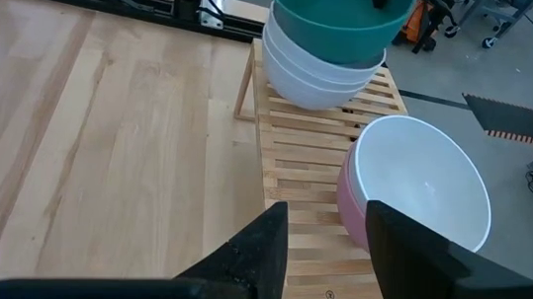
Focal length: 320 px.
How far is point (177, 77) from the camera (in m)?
0.628
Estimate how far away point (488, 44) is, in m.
3.593
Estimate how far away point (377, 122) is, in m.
0.316
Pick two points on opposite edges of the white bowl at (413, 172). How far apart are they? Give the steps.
Physical span: about 14.4 cm
Edges: (354, 150), (489, 202)
Span in pixels = sqrt((489 - 354)^2 + (202 - 150)^2) = 145 px
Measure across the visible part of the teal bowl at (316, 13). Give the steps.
Physical span: about 12.9 cm
Edges: (278, 21), (404, 21)
Span in pixels = 404 - 278 = 126 px
